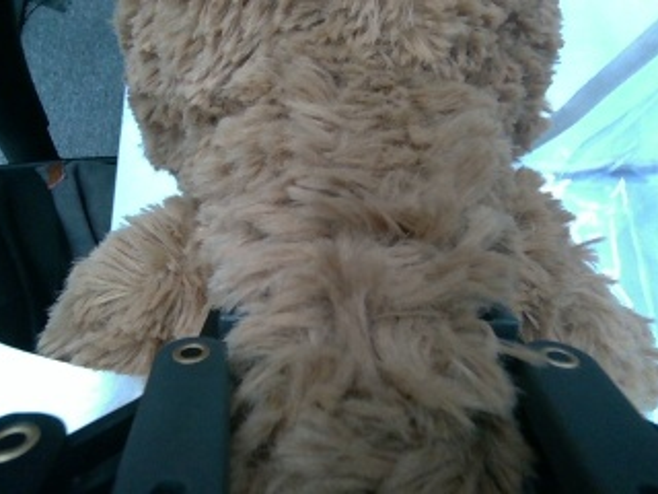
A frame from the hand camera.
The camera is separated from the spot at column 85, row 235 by 13.7 in.
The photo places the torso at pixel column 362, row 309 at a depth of 2.9 in.
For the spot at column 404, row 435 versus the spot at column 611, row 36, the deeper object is the spot at column 611, row 36.
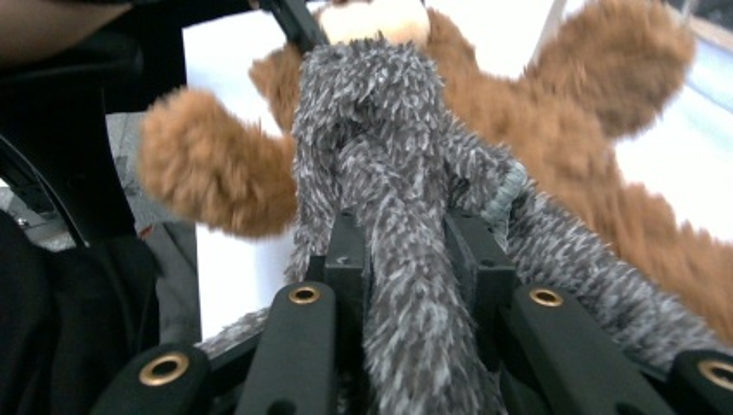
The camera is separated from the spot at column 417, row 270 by 2.9 in.
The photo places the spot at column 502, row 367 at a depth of 2.7 in.
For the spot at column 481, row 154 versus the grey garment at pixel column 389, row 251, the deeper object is the spot at column 481, row 154.
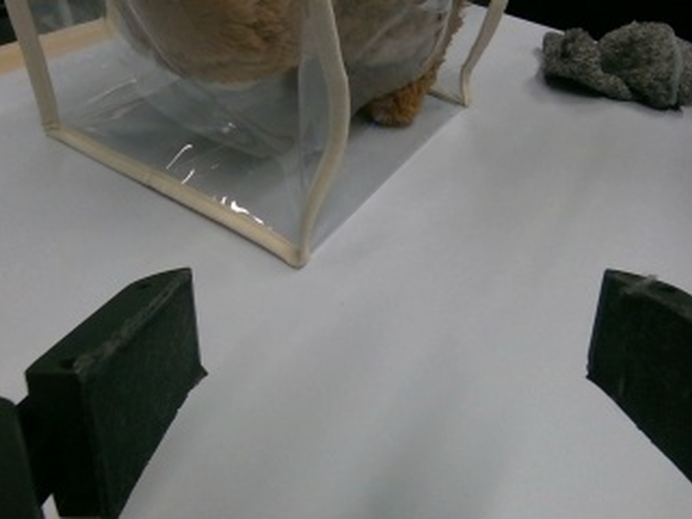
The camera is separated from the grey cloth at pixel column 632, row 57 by 17.6 in.
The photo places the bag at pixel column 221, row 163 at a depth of 12.5 in.
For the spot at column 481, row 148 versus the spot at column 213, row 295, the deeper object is the spot at column 481, row 148.
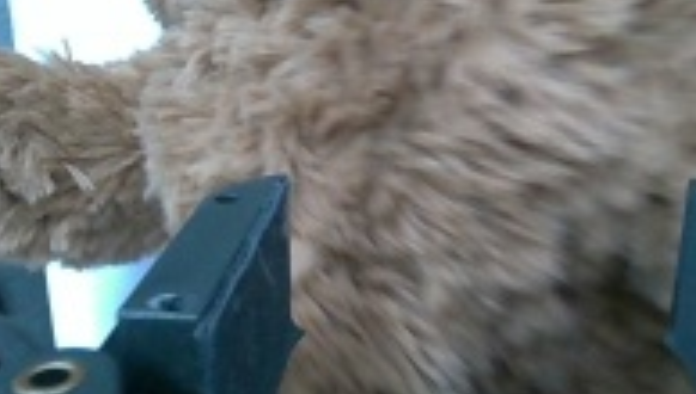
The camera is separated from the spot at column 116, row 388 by 2.6 in.
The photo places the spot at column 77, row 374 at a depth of 2.6 in.
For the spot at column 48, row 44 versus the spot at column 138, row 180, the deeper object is the spot at column 48, row 44.
